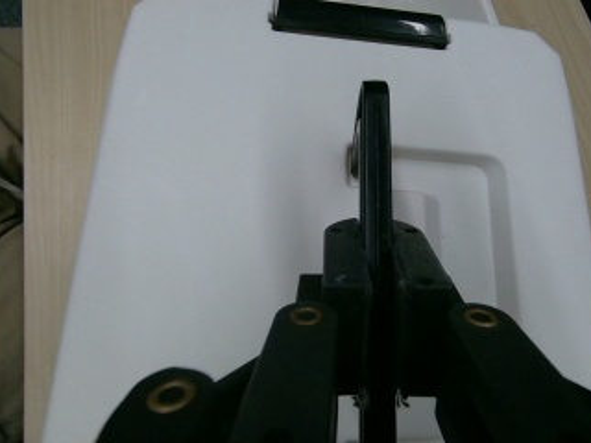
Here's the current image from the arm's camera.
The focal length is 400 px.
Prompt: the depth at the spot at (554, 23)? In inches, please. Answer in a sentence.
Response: The spot at (554, 23) appears at a camera distance of 17.8 in.

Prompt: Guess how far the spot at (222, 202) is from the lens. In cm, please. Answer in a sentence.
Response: The camera sees the spot at (222, 202) at a depth of 11.4 cm.

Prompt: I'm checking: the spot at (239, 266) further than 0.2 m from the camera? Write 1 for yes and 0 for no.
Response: 0

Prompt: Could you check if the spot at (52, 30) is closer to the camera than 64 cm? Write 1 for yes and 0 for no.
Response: 1

